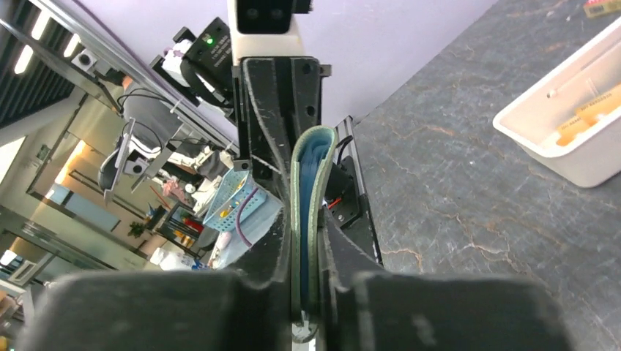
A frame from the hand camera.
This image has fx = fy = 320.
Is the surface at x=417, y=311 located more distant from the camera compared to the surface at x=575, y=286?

No

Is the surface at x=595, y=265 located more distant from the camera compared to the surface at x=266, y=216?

No

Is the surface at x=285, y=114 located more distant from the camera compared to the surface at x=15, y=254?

No

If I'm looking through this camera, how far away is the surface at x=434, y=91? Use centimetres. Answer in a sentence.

The surface at x=434, y=91 sits 59.4 centimetres from the camera.

